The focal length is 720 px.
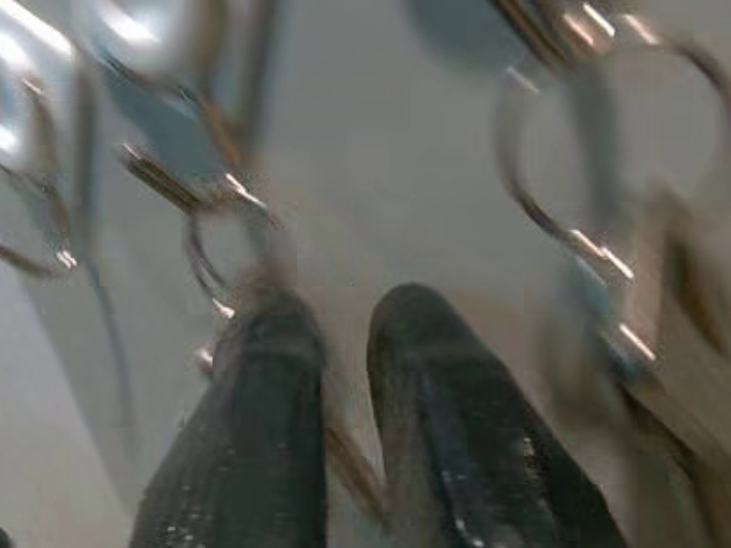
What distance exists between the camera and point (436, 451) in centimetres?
6.7

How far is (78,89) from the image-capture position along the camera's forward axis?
0.142 metres

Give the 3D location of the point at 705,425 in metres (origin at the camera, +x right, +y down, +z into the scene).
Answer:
(0.036, 0.016, 0.080)

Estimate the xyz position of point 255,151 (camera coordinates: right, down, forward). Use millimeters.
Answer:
(-18, -20, 117)

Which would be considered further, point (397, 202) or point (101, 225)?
point (101, 225)

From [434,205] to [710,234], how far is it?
0.111 ft

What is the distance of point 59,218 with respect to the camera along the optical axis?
16.8cm

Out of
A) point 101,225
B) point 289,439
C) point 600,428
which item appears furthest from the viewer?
point 101,225

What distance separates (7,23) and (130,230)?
5.1 centimetres

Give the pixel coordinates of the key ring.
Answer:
(236, 241)

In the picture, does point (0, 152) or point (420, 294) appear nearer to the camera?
point (420, 294)

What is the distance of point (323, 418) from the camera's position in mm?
74

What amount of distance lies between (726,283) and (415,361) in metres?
0.033

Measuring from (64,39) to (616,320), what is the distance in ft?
0.384

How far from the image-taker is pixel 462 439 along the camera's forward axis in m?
0.067

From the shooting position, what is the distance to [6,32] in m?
0.146

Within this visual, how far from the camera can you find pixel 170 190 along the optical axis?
0.134 metres

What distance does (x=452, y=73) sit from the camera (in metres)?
0.089
